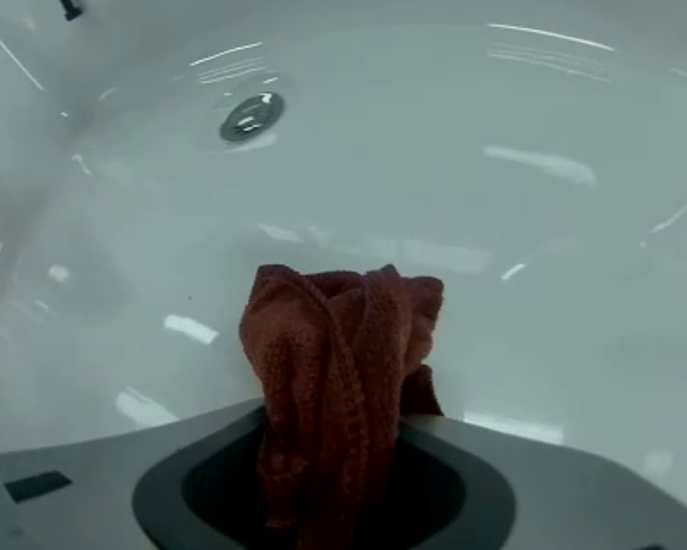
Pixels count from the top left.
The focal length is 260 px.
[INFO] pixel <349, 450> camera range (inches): 3
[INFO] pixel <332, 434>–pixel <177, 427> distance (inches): 2
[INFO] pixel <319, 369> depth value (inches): 3
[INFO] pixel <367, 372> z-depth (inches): 3
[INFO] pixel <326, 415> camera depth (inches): 3
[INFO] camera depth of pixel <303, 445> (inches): 3
